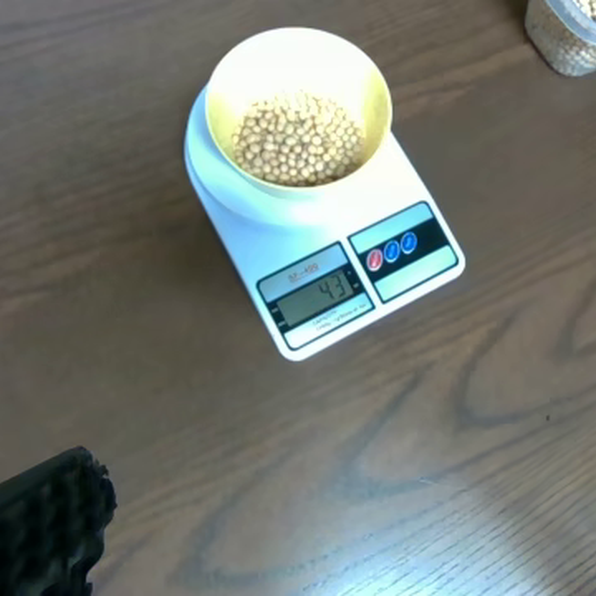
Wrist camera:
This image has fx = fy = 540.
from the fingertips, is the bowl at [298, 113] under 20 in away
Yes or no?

Yes

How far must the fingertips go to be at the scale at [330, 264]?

Around 0.294 m

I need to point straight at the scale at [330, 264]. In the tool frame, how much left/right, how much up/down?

0.027 m to the left, 0.074 m down

